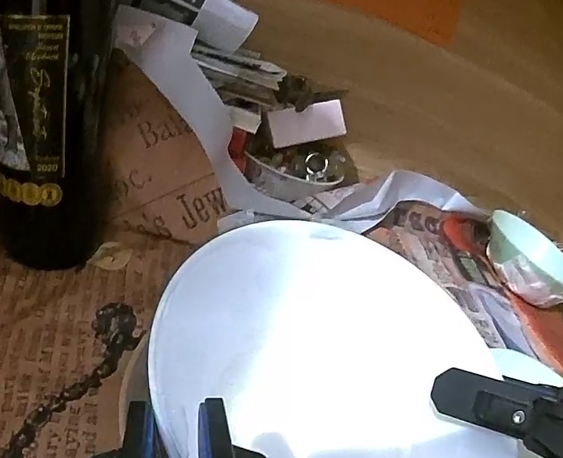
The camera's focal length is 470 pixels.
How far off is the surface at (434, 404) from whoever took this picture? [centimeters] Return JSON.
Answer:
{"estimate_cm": 17.9}
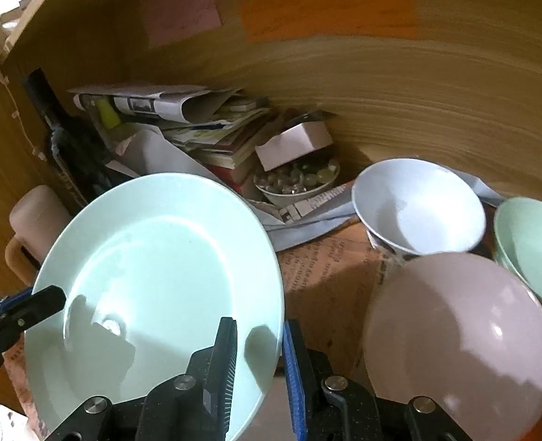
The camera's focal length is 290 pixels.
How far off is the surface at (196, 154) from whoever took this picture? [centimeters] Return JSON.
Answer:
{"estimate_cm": 33.3}
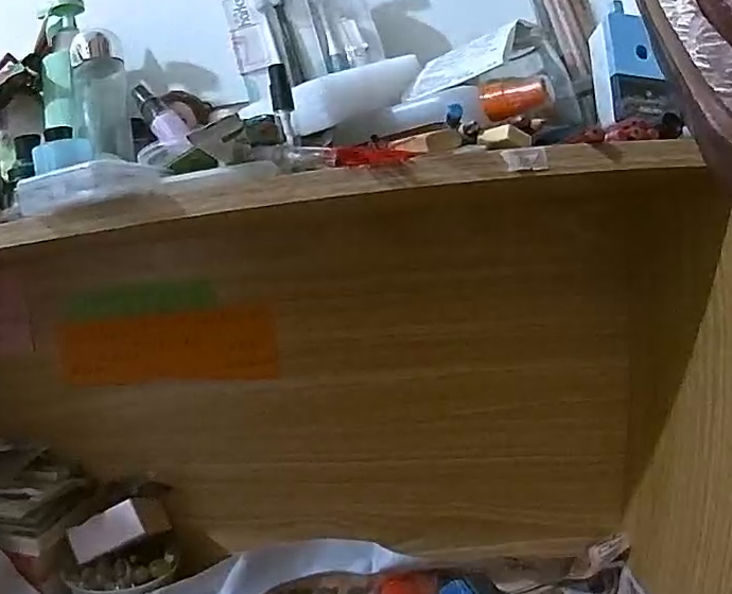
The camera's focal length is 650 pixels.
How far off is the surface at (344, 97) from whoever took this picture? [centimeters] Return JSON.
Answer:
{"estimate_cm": 37.2}
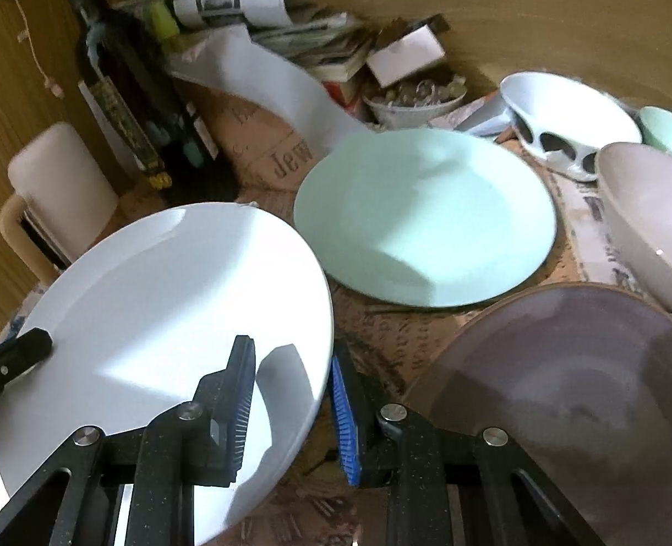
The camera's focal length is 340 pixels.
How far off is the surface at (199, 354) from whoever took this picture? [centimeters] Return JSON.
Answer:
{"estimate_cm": 14.1}
